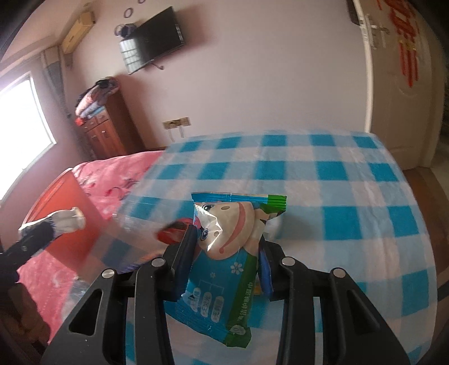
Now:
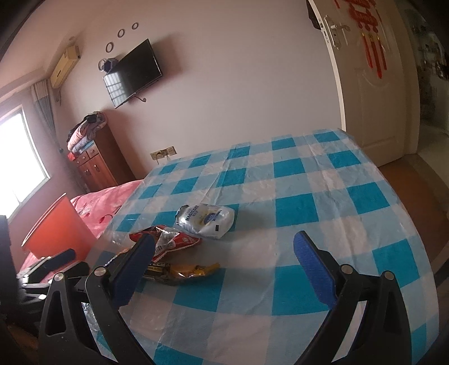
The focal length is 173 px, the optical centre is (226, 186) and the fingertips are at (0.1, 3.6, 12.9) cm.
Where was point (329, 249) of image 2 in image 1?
[369, 271]
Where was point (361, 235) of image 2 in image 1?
[395, 260]
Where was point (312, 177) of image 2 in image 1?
[355, 187]
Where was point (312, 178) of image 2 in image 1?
[355, 188]
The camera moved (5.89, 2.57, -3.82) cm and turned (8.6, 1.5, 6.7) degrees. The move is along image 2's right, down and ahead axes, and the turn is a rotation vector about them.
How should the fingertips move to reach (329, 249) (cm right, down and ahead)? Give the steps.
In image 1: (369, 271)
Lens distortion: too large to triangulate
Depth ≈ 15.6 cm
Right of the camera ≈ 11.3 cm
Down from the camera ≈ 7.0 cm
Offset = (right, down, depth) − fingertips = (11.3, 7.0, 15.6) − (0.1, 3.6, 12.9) = (11.2, 3.4, 2.7) cm
Between the fingers? no
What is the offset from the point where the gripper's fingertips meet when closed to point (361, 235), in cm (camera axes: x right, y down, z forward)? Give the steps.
In image 1: (395, 260)
Lens distortion: too large to triangulate
Depth ≈ 14.8 cm
Right of the camera ≈ 15.7 cm
Down from the camera ≈ 5.7 cm
Offset = (right, down, depth) − fingertips = (15.7, 5.7, 14.8) − (0.1, 3.6, 12.9) = (15.6, 2.1, 1.9) cm
Between the fingers? no
